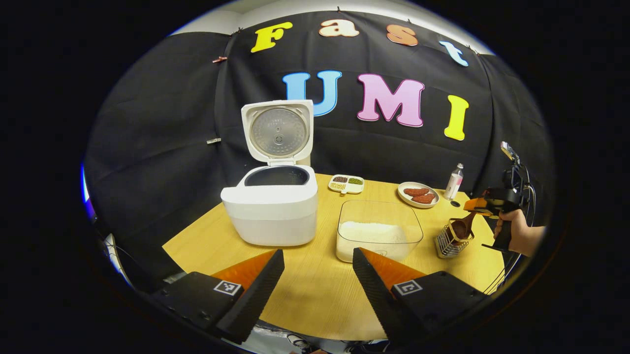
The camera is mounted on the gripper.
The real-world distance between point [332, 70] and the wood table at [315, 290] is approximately 991 millimetres.
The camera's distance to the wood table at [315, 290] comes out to 263 millimetres.
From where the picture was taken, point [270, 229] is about 333 millimetres away.
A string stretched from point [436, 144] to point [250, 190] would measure 873 millimetres.
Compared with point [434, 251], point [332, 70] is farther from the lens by 308 millimetres.
